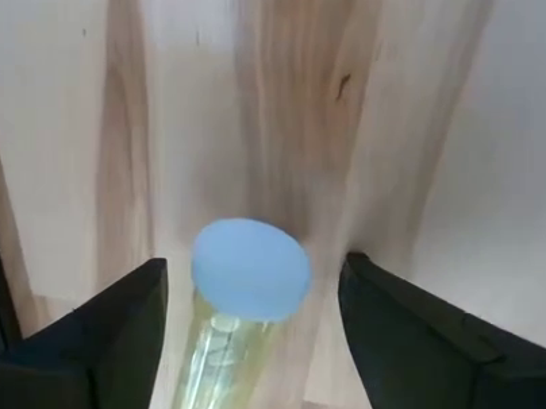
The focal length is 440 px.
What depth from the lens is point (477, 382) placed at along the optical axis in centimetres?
6.2

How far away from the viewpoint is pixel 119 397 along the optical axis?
0.068m

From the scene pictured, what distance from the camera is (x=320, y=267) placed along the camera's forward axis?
0.118 m

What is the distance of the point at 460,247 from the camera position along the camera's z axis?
0.357ft

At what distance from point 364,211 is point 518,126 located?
3.5 centimetres

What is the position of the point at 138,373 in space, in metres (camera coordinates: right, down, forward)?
(-0.025, 0.031, 0.078)

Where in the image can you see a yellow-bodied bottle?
[234, 321]

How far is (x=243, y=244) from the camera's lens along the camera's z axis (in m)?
0.105

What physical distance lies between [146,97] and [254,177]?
31 mm

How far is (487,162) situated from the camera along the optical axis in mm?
97

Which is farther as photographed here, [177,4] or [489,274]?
[489,274]

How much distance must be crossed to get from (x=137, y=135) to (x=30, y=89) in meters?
0.029

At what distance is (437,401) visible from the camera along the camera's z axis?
71mm

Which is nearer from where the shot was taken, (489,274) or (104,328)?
(104,328)

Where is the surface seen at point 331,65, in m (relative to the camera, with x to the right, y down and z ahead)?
(0.011, -0.028, 0.089)

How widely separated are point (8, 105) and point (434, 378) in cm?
10.9

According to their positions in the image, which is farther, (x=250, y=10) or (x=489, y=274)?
(x=489, y=274)

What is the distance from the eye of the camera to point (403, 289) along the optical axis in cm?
8.9
